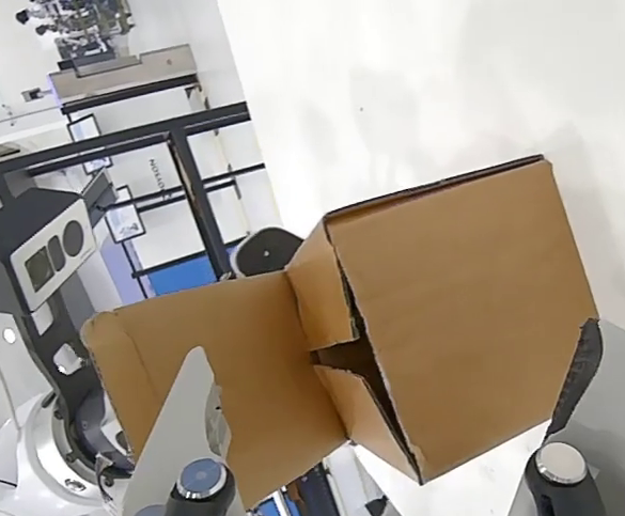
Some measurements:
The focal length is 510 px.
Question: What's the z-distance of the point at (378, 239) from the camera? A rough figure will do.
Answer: 14 centimeters

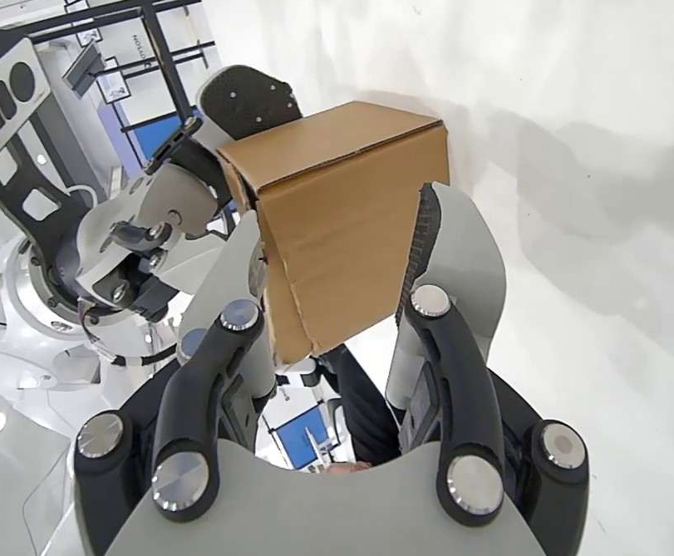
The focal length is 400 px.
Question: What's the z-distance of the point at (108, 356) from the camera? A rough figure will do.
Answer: 26 centimeters

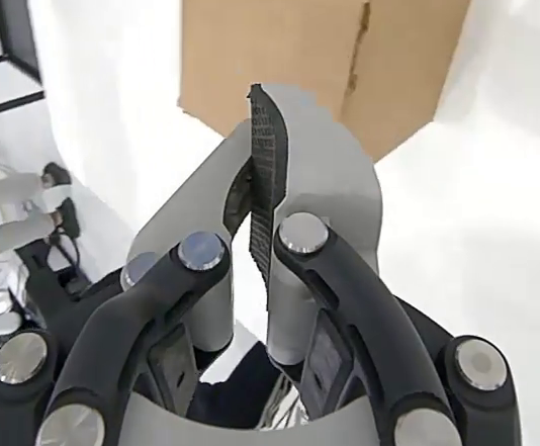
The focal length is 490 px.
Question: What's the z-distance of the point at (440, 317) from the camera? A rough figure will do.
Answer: 28 centimeters

